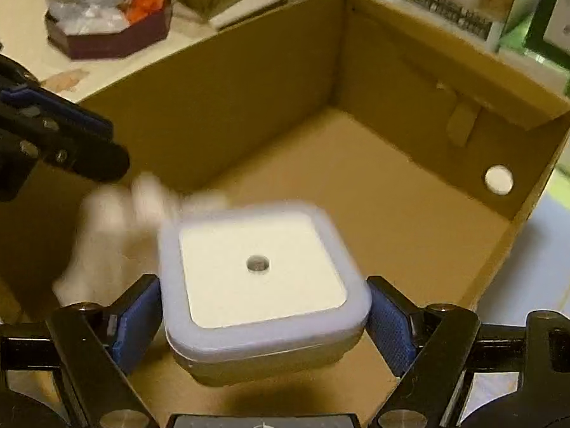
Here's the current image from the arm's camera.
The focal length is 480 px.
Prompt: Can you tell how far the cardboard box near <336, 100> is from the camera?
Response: 44.8 cm.

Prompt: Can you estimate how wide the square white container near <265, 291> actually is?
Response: 5.6 cm.

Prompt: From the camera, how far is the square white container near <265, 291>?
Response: 12.7 cm.

